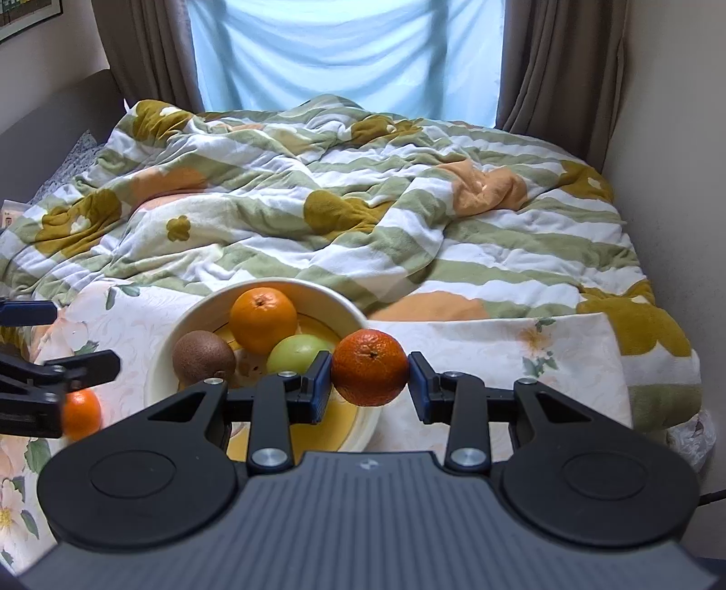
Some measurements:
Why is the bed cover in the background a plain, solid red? The bed cover is not plain red; it is patterned with green and white stripes and mustard and peach shapes.
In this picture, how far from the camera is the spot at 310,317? 30.3 centimetres.
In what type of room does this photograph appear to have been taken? A bedroom
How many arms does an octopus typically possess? An octopus typically possesses eight arms.
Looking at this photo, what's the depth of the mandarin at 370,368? 12.3 centimetres.
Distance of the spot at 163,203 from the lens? 71.9 centimetres.
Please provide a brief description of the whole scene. A black and grey gripper holds a round orange fruit in front of a pale bowl containing an orange fruit, a green fruit and a brown round item. Behind the bowl is a bed with a striped, patterned cover, and beyond it a window is covered by a light blue curtain. Another orange fruit is partly visible at the left, beside dark mechanical parts.
